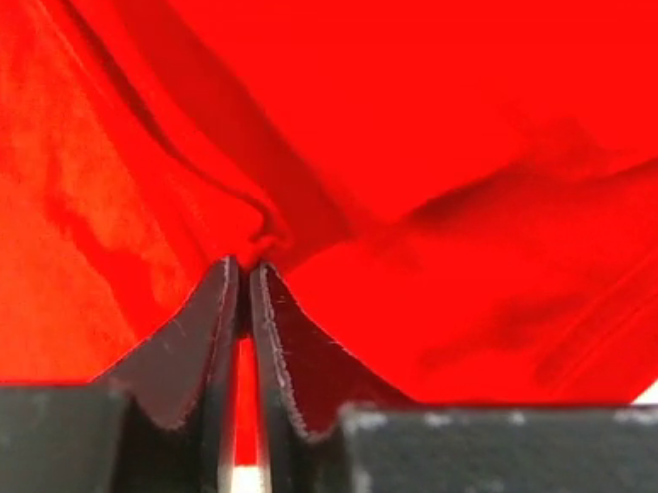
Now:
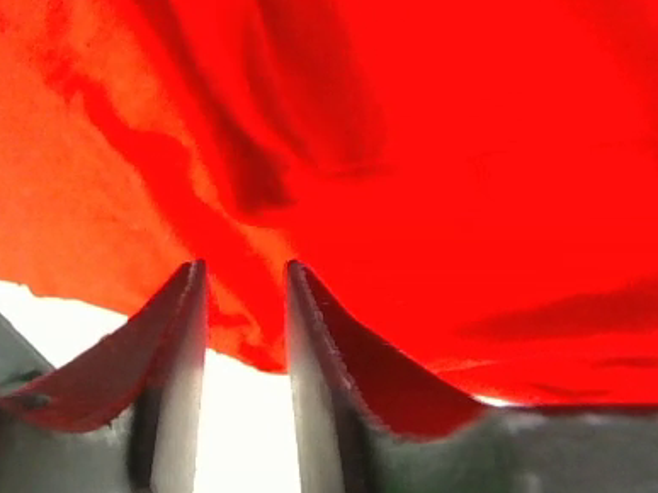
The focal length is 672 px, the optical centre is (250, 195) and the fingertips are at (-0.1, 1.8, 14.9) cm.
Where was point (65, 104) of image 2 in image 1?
[61, 237]
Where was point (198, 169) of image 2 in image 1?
[155, 277]
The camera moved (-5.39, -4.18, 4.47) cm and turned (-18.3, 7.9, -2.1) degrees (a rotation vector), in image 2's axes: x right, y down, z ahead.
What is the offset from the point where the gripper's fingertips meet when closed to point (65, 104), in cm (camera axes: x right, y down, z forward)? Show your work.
Match in image 1: (61, 237)
Lens distortion: small
With the camera's turn undone = (61, 237) rotated by (18.3, -7.9, 2.1) degrees = (-50, 5)
Disparity in x = -50 - 65 = -115 px
Pixels from centre = -50 - 250 = -300 px
Depth = (focal length * move right - pixels from centre * move ahead) / disparity = (672 * (-5.39) - (-300) * 4.47) / (-115) = (-3622.08 - (-1341)) / (-115) = -2281.08 / (-115) = 19.8 cm
Right of the camera = (x - centre x) * depth / focal length = (65 - 250) * 19.8 / 672 = -5.5 cm
Down from the camera = (y - centre y) * depth / focal length = (104 - 195) * 19.8 / 672 = -2.7 cm
Offset = (right, down, depth) - fingertips = (-5.5, -2.7, 19.8) - (-0.1, 1.8, 14.9) = (-5.4, -4.5, 4.9) cm
Is that point where the fingertips would close? no
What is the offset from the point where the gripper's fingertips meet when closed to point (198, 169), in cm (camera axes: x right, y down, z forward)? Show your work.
Match in image 1: (155, 277)
Lens distortion: small
With the camera's turn undone = (155, 277) rotated by (18.3, -7.9, 2.1) degrees = (56, 54)
Disparity in x = 56 - 198 = -142 px
Pixels from centre = 56 - 250 = -194 px
Depth = (focal length * move right - pixels from centre * move ahead) / disparity = (672 * (-5.39) - (-194) * 4.47) / (-142) = (-3622.08 - (-867.18)) / (-142) = -2754.9 / (-142) = 19.4 cm
Right of the camera = (x - centre x) * depth / focal length = (198 - 250) * 19.4 / 672 = -1.5 cm
Down from the camera = (y - centre y) * depth / focal length = (169 - 195) * 19.4 / 672 = -0.8 cm
Offset = (right, down, depth) - fingertips = (-1.5, -0.8, 19.4) - (-0.1, 1.8, 14.9) = (-1.4, -2.6, 4.5) cm
Is that point where the fingertips would close? no
